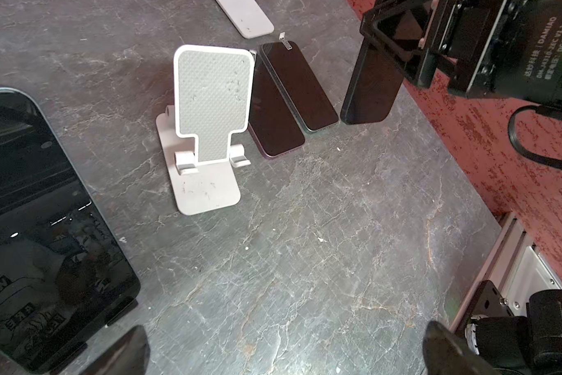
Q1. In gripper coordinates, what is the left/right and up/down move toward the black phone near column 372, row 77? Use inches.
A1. Right by 3.2 inches, up by 2.0 inches

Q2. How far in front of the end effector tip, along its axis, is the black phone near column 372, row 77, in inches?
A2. 8.2 inches

